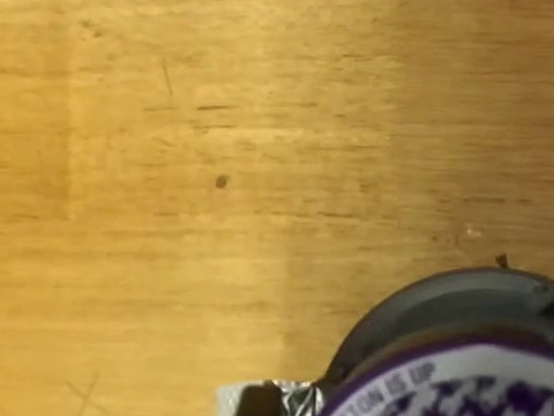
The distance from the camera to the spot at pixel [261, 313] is 10.6 inches.
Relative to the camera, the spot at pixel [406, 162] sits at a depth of 10.4 inches.
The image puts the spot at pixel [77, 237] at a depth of 11.3 inches.
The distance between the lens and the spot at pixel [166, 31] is 11.4 inches.
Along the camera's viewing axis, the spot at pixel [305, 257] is 10.6 inches out.
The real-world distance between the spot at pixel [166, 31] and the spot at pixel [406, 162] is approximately 3.6 inches.
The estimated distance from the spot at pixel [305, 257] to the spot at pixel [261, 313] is 0.9 inches.
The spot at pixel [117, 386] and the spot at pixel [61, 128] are 3.5 inches apart.
